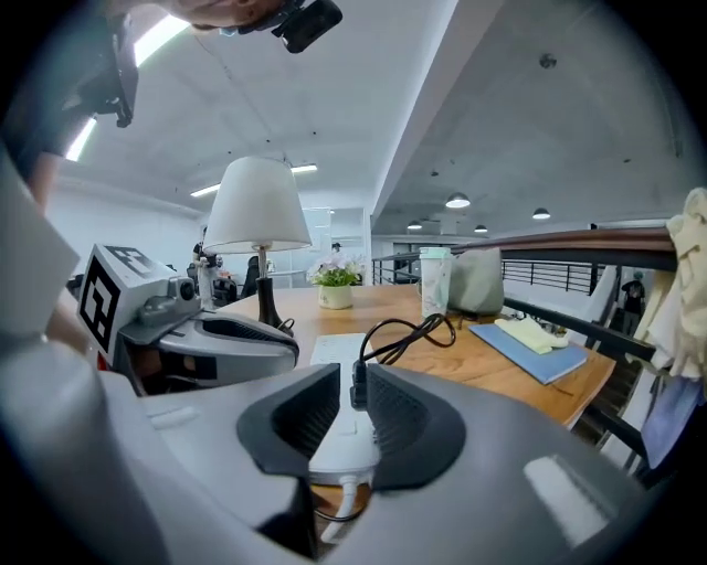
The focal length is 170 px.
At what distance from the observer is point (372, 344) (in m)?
0.307

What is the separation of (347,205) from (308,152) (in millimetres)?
1606

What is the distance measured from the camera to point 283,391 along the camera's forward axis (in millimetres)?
64

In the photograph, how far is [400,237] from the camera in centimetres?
582.5

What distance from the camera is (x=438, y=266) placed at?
1.275 ft

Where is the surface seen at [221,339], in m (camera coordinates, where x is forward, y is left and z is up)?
(0.101, 0.098, -0.042)

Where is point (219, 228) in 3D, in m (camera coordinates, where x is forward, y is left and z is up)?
(0.209, 0.206, 0.082)

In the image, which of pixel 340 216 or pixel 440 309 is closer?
pixel 440 309

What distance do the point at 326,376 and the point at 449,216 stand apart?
22.246 feet

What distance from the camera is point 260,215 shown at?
0.740 feet

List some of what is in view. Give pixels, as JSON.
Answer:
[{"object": "plug", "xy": [356, 387]}, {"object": "strip", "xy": [337, 447]}]

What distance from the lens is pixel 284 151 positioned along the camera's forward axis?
10.169 ft

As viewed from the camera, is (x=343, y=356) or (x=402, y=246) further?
(x=402, y=246)

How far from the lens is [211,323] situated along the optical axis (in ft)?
0.408

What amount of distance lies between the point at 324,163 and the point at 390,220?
9.724ft

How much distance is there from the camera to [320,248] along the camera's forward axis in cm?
426.1

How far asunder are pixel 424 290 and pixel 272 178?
1.429 feet

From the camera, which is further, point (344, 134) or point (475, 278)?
point (344, 134)
